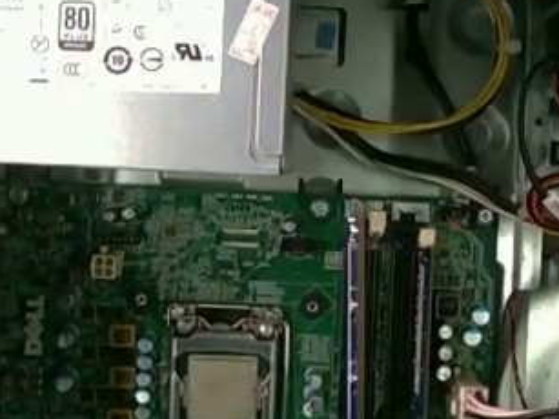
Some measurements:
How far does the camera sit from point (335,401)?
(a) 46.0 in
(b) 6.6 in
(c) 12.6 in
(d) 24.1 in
(c) 12.6 in
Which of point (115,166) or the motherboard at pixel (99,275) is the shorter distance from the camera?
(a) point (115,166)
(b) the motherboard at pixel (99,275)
(a) point (115,166)
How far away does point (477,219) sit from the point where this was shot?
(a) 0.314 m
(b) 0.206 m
(a) 0.314 m
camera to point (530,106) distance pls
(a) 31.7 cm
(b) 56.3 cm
(a) 31.7 cm
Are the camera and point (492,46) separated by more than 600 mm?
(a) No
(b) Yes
(a) No
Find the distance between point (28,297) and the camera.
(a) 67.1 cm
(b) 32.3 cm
(b) 32.3 cm
